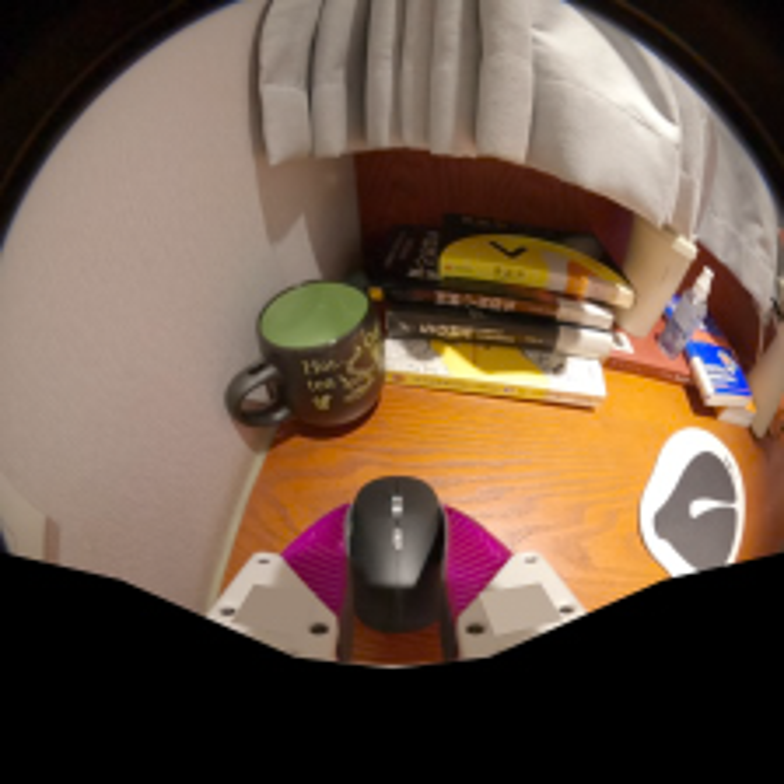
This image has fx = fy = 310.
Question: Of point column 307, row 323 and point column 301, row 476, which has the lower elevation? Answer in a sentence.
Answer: Of point column 307, row 323 and point column 301, row 476, point column 301, row 476 is lower.

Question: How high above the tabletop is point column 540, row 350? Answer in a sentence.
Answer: Point column 540, row 350 is 2.8 cm above the tabletop.

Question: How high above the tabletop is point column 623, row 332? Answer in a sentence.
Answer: Relative to the tabletop, the height of point column 623, row 332 is 2.3 cm.

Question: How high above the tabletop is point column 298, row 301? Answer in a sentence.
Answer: Measured up from the tabletop, point column 298, row 301 is at 9.9 cm.

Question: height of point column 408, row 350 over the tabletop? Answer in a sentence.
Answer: Relative to the tabletop, the height of point column 408, row 350 is 2.2 cm.

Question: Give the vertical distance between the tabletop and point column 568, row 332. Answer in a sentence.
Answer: Point column 568, row 332 is 5.3 cm above the tabletop.

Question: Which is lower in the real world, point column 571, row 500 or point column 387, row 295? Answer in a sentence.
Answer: The one that's lower is point column 571, row 500.

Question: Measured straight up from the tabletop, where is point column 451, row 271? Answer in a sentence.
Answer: Relative to the tabletop, the height of point column 451, row 271 is 7.7 cm.

